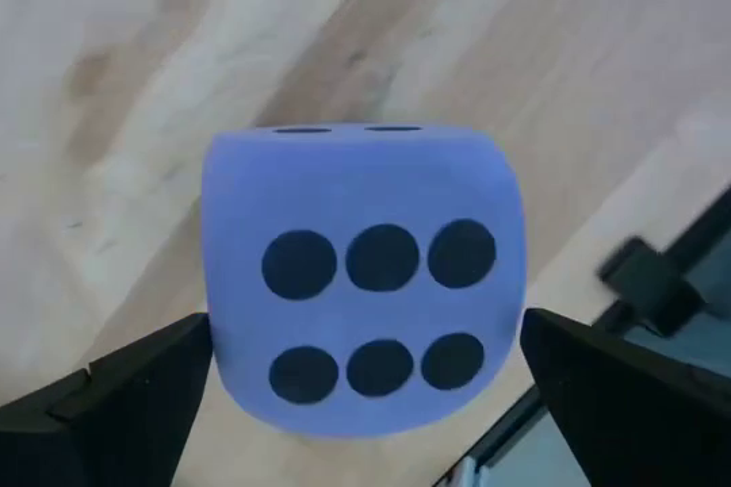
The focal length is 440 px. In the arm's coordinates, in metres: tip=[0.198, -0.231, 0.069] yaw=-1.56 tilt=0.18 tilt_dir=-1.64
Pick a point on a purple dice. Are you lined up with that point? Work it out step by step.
Purple dice: at (364, 225)
Spot straight below the gripper: (364, 324)
Offset right in the image ≈ -0.004 m
Offset up in the image ≈ 0.029 m
Image right, in the arm's axes = (cos(yaw), sin(yaw)) = (cos(-1.56), sin(-1.56)) = (0.011, -1.000)
Image up, in the arm's axes = (-sin(yaw), cos(yaw)) = (1.000, 0.011)
Move = offset right × image right + offset up × image up = -0.004 × (0.011, -1.000) + 0.029 × (1.000, 0.011) = (0.029, 0.004) m
New position = tip + move = (0.198, -0.231) + (0.029, 0.004) = (0.227, -0.227) m
Length of the move = √(0.029² + 0.004²) = 0.029 m
Lined up (within 0.02 m)? 0.029 ≥ 0.02, so no
